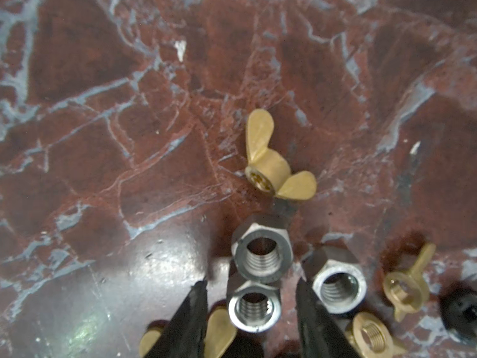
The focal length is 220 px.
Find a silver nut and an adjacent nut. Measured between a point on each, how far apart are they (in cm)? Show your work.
Silver nut: pixel (332, 269), depth ≈ 9.1 cm
Adjacent nut: pixel (258, 309), depth ≈ 10.1 cm
Gap in the image plane ≈ 3.8 cm
Depth gap = 10.1 - 9.1 = 1.0 cm
Total distance = sqrt(gap in the image plane^2 + depth gap^2) = sqrt(3.8^2 + 1.0^2) = 3.9 cm
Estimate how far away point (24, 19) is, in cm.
7.7
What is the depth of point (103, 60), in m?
0.081
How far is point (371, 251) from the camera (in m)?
0.103
